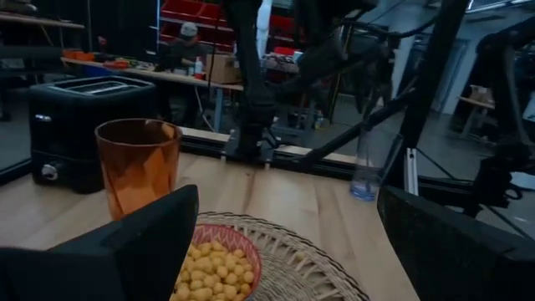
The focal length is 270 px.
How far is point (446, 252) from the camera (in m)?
0.073
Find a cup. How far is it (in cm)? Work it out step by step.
Position in the image: (137, 167)
Edge pixels: (102, 172), (178, 158)
Size in the image = √((178 - 102)² + (172 - 158)²) = 77 px
Actual size ≈ 8.2 cm
Distance from the camera = focal length · actual size / size in the image = 270 · 8.2 / 77 = 28.8 cm
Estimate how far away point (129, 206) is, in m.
0.304
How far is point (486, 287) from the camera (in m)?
0.061
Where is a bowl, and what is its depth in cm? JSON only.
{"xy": [219, 263], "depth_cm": 27.8}
